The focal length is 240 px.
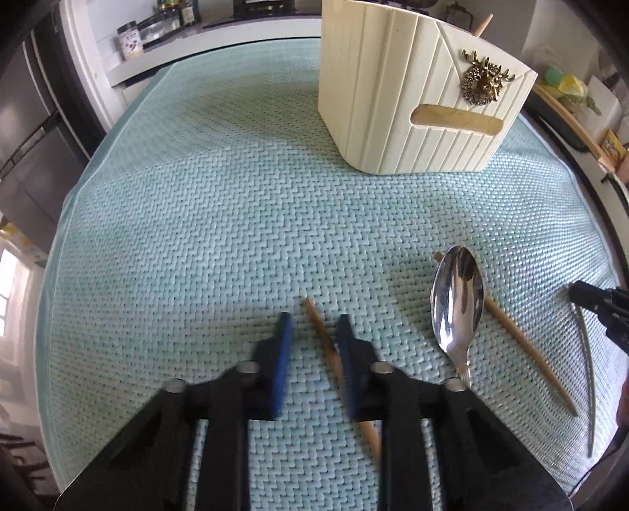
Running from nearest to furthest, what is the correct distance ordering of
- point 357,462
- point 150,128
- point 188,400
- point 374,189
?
point 188,400, point 357,462, point 374,189, point 150,128

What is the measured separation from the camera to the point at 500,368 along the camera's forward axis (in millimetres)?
110

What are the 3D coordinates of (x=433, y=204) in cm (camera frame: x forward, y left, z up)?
(16.6, -9.2, 4.2)

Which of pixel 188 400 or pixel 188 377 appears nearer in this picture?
pixel 188 400

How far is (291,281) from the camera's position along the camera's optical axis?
137 mm

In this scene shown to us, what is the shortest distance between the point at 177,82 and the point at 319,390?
467 mm

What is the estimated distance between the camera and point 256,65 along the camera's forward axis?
11.32 inches

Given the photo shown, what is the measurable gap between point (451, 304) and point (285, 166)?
0.15m

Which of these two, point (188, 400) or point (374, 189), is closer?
point (188, 400)

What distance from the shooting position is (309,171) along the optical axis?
0.575 feet

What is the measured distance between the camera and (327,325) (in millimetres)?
126

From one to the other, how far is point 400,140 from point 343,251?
86 mm

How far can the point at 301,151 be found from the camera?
18.4 cm

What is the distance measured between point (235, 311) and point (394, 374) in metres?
0.09

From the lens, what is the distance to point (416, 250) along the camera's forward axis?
0.15 meters

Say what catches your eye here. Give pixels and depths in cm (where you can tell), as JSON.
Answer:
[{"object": "cream utensil holder", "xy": [417, 94], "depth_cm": 10.9}, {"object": "thin curved stick", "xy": [589, 367]}, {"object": "steel spoon", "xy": [457, 303], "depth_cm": 11.5}, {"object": "wooden chopstick", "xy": [320, 334], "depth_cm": 12.3}]

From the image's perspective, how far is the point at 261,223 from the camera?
0.15 metres

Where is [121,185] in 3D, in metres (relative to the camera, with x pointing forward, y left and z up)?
(0.168, 0.179, 0.070)
